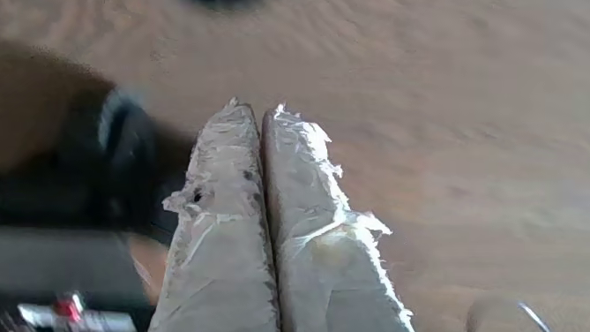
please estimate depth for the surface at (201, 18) 0.603 metres
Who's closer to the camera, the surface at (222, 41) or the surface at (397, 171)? The surface at (222, 41)
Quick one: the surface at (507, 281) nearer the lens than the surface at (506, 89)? No
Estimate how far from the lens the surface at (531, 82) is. 0.625 metres
